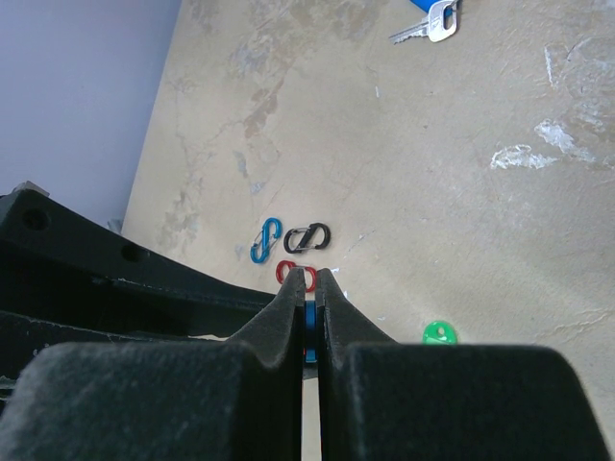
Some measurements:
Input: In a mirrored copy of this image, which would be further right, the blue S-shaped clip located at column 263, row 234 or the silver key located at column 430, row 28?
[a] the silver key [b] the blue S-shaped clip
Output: b
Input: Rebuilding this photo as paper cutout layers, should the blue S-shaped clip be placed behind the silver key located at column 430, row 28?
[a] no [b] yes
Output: b
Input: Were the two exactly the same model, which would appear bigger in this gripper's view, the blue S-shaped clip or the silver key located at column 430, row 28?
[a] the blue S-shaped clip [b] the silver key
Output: b
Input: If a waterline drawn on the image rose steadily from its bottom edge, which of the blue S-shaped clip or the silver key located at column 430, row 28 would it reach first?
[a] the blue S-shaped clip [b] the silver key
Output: a
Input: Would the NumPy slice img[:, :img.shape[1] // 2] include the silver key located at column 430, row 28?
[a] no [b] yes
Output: a
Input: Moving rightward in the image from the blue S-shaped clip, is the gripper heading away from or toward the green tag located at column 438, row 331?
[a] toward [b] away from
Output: a
